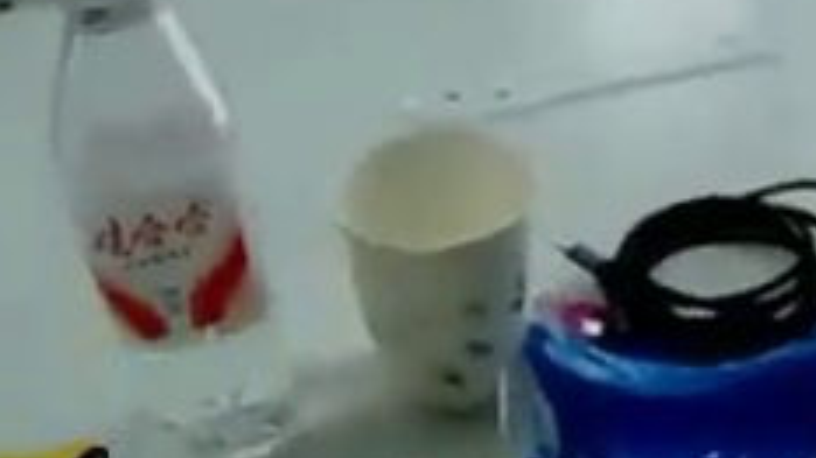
Could you check if the blue packet is to the left or right of the paper cup in this image?
right

Is the 30 millimeters opening of the gripper too small for the paper cup?
Yes

Answer down or up: on screen, which way is the blue packet from the paper cup?
down

